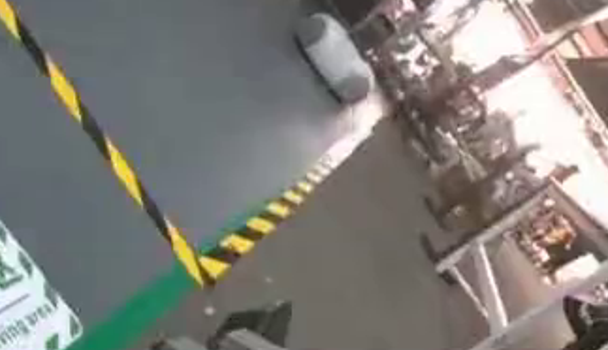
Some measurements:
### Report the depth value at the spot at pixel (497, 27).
18.7 ft

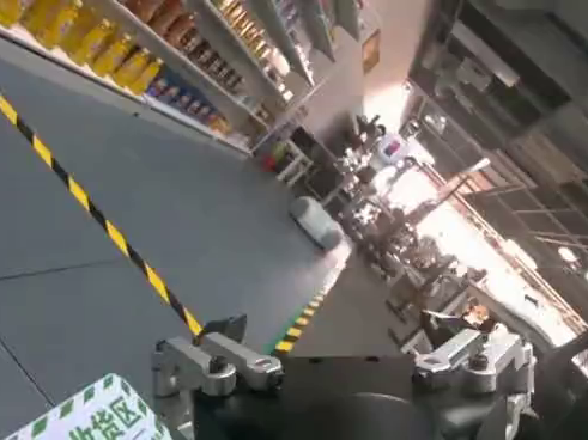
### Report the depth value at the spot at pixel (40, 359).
2.3 ft

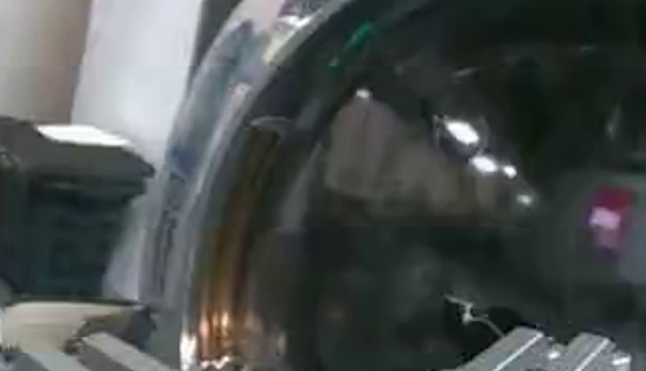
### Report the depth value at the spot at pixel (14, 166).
5.4 ft

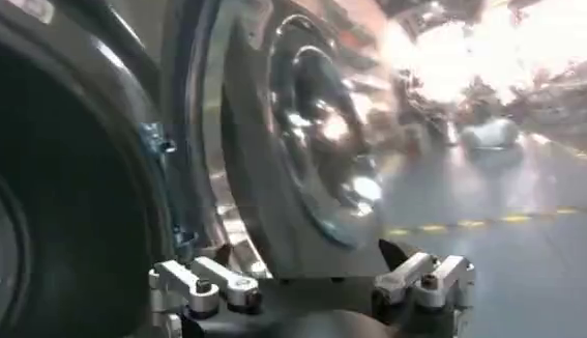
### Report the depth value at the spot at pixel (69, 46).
1.2 ft

